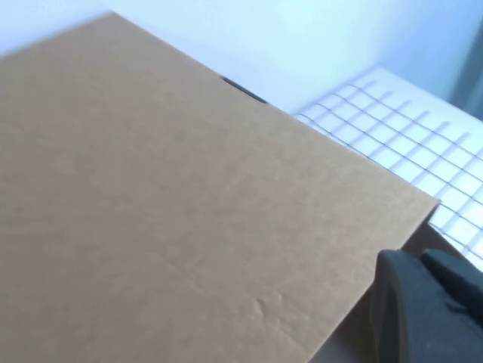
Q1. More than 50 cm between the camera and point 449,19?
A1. Yes.

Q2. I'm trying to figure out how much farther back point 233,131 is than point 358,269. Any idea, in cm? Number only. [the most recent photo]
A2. 7.3

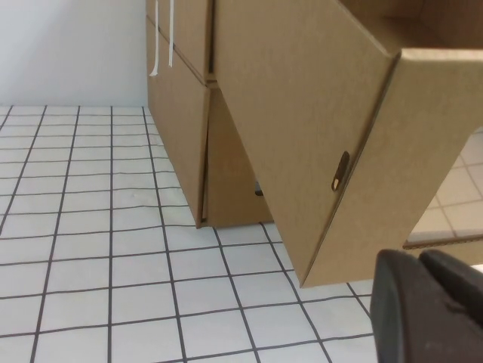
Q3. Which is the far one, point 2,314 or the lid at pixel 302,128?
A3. point 2,314

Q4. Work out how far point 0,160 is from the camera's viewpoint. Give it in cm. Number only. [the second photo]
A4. 47.9

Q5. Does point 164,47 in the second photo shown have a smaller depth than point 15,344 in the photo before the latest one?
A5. No.

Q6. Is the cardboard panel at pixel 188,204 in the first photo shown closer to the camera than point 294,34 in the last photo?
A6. No.

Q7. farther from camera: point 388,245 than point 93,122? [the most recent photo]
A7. No.

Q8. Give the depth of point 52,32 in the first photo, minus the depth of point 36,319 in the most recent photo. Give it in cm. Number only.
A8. 14.9

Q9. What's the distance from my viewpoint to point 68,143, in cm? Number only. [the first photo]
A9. 32.5

